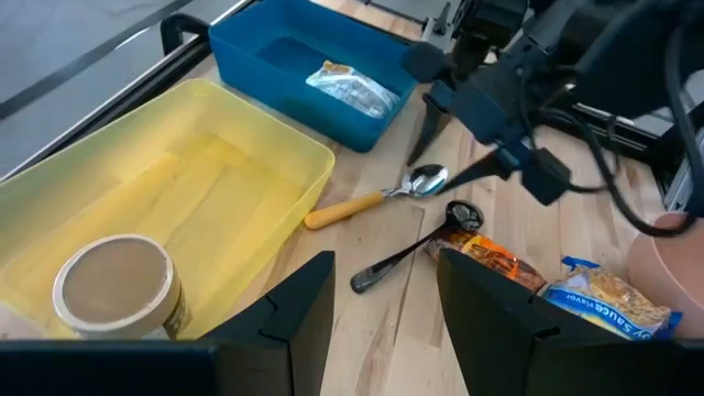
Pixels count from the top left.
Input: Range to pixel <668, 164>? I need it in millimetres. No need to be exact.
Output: 580
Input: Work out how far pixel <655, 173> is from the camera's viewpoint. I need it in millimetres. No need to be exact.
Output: 592
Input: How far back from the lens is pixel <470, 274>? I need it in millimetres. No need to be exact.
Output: 85
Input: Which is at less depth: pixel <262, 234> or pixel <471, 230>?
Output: pixel <262, 234>
